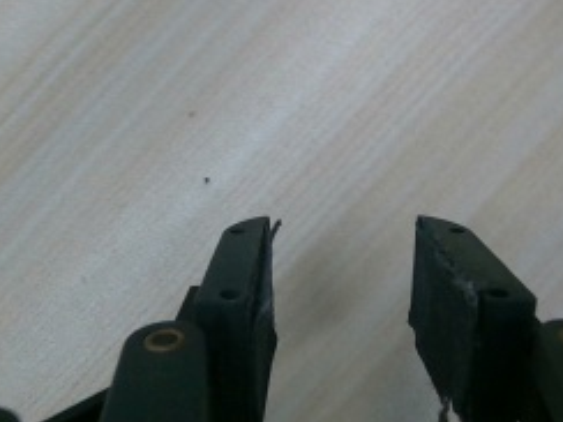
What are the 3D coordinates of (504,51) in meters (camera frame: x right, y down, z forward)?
(0.062, -0.044, 0.137)

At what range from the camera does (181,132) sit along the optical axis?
0.141 meters

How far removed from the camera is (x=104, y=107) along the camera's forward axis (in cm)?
14.4

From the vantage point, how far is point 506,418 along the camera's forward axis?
0.071 metres

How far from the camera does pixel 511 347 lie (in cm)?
6.9

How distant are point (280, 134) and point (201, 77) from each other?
0.092 ft

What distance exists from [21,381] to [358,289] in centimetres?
9.4

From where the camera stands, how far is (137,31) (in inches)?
5.76

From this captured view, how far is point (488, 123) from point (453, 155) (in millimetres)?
13

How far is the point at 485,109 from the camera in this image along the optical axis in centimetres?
13.5

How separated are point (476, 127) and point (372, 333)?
62 mm

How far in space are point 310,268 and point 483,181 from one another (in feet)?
0.171

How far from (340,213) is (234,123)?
0.127 feet

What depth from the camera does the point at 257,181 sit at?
0.452 feet

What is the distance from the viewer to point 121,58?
0.478 ft

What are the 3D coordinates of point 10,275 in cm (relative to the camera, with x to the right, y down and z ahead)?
(-7.5, 1.8, 14.0)

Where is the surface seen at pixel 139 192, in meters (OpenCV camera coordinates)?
(-0.039, -0.005, 0.140)

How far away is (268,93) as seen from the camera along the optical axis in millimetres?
141
